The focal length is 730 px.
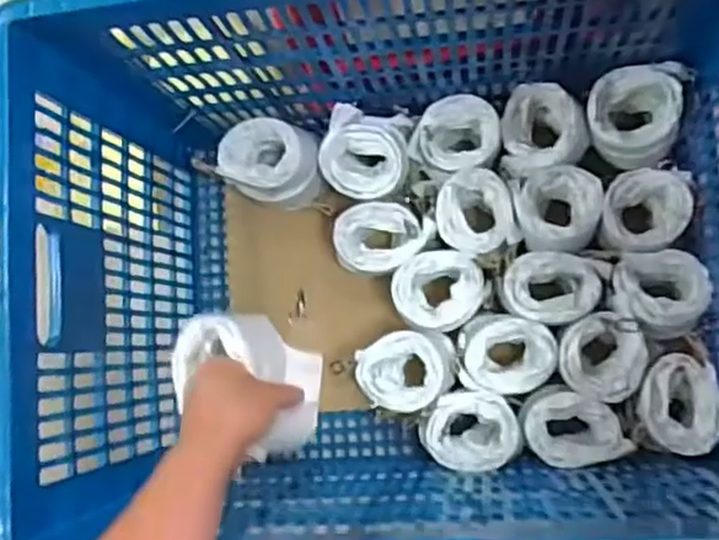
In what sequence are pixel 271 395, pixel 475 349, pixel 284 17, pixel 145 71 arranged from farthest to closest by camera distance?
pixel 475 349, pixel 145 71, pixel 284 17, pixel 271 395

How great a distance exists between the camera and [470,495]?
698mm

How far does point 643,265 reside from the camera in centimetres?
83.3

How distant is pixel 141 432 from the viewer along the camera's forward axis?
829 millimetres

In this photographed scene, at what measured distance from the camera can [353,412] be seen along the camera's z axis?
95.5 centimetres

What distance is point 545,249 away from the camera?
0.841 metres

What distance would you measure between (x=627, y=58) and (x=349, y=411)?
0.539 m

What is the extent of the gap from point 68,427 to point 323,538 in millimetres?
268

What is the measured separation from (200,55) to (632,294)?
52.9cm

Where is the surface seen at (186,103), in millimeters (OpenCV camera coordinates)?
(-199, -191, 855)

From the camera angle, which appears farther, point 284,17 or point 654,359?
point 654,359

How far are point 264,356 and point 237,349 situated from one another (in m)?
0.024

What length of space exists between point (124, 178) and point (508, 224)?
440 millimetres

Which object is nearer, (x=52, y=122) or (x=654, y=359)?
(x=52, y=122)

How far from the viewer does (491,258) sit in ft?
2.851

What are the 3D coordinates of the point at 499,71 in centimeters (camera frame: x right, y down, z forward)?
(15.6, -22.0, 81.1)

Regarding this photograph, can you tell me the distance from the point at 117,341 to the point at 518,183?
0.479 meters

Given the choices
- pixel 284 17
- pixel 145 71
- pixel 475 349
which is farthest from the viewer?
pixel 475 349

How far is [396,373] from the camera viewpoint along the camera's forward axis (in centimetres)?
89.1

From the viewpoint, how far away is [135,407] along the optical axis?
82.4 cm

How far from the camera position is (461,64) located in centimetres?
78.6

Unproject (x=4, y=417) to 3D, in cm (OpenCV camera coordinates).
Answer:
(-28.5, 11.9, 60.0)

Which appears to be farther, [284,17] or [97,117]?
[97,117]
